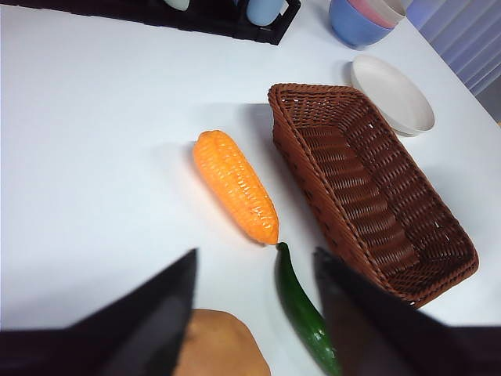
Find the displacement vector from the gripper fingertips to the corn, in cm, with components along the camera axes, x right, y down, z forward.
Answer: (-3.1, -4.6, 21.9)
